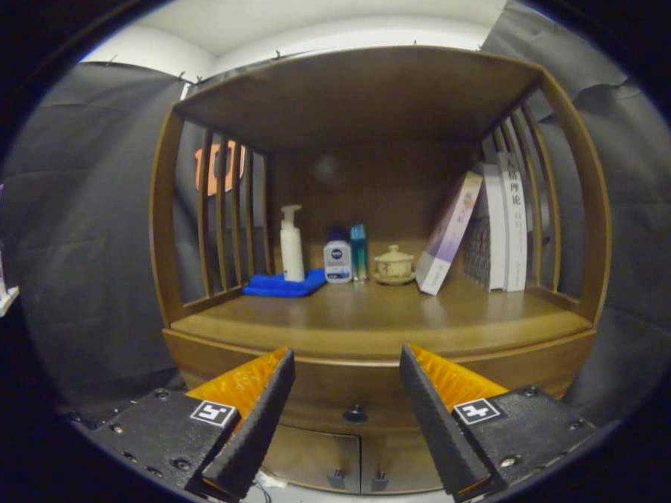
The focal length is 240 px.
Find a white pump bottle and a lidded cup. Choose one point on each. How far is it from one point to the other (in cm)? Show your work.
White pump bottle: pixel (291, 243), depth ≈ 49.6 cm
Lidded cup: pixel (394, 264), depth ≈ 45.4 cm
Difference across the image ≈ 21.1 cm
Depth difference = 49.6 − 45.4 = 4.2 cm
Distance = √(difference across the image² + depth difference²) = √(21.1² + 4.2²) = 21.5 cm
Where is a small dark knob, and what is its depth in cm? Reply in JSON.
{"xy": [354, 413], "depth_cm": 19.1}
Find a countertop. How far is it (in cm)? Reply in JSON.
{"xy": [376, 310], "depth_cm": 32.7}
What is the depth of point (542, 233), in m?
0.279
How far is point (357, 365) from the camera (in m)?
0.191
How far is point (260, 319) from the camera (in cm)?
30.4
